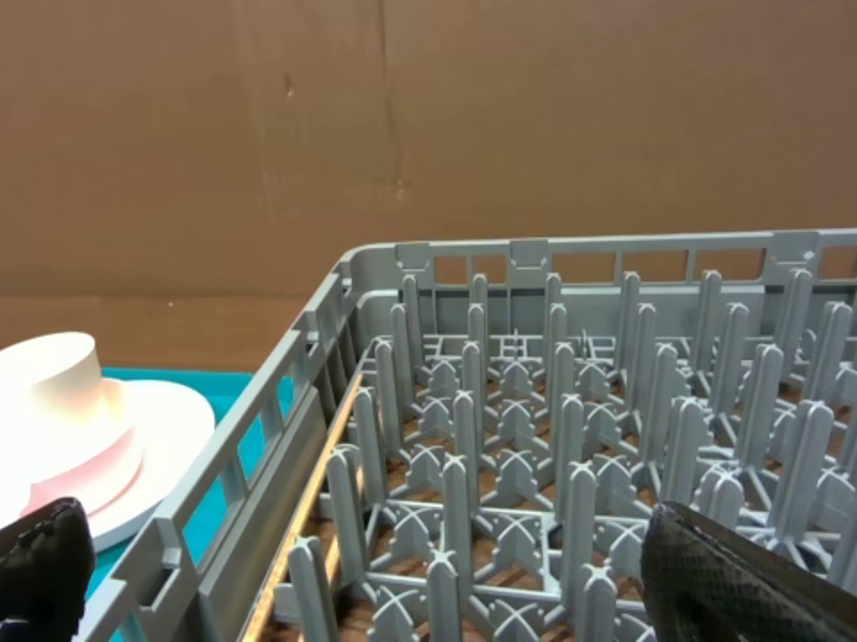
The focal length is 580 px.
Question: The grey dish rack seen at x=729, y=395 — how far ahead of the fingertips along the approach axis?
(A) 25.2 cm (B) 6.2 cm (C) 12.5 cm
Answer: A

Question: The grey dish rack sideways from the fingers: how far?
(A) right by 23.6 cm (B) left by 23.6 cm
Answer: A

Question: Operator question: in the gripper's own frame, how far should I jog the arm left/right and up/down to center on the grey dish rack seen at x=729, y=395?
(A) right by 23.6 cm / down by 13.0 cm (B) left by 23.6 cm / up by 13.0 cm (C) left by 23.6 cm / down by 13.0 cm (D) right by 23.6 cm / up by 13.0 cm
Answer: A

